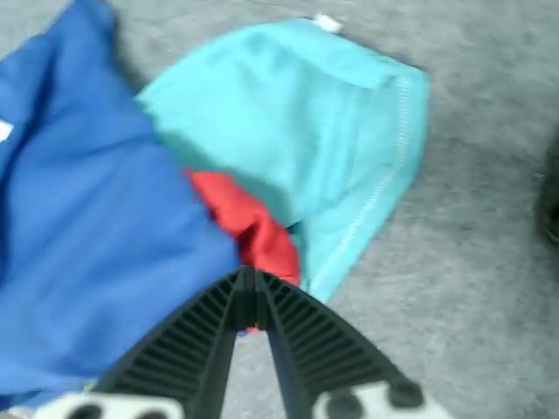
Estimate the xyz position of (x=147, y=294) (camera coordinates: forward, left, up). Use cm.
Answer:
(18.7, 5.9, -4.2)

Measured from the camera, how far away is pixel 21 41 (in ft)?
0.81

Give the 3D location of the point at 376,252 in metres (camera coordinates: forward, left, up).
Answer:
(0.236, -0.062, -0.028)

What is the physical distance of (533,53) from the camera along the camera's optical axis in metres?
0.21

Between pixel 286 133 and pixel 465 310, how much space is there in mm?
151

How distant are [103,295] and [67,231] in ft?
0.13

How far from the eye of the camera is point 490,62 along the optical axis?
0.711 feet

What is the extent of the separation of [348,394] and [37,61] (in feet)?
0.76

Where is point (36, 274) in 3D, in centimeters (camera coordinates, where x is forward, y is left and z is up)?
(19.3, 11.4, -3.3)

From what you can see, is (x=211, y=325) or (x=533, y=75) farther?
(x=533, y=75)

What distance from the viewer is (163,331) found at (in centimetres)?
9.7

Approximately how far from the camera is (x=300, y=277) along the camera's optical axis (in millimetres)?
226

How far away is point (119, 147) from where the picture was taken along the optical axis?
0.21 m

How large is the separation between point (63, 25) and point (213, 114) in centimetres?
10.1

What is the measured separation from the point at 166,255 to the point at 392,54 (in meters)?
0.16

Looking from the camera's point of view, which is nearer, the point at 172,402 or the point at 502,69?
the point at 172,402

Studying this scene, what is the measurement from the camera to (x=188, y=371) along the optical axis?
0.285ft

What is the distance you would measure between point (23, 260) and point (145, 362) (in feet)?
0.48

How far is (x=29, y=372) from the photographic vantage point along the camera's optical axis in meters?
0.19

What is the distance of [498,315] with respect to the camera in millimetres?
241

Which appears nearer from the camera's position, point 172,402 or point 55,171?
point 172,402
